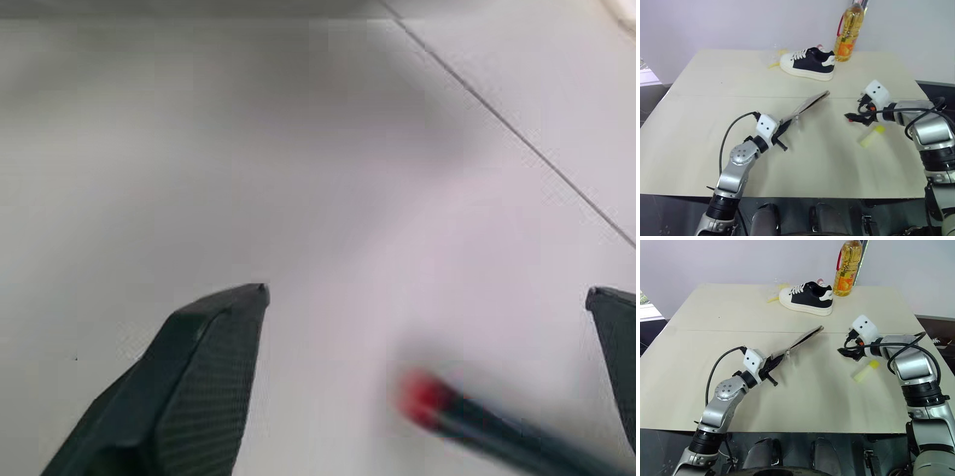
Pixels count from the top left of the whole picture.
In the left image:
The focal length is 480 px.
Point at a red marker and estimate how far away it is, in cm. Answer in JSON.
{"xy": [532, 447], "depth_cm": 16.9}
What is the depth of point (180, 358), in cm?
6.5
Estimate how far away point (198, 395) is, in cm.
6.6
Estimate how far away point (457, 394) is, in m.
0.172
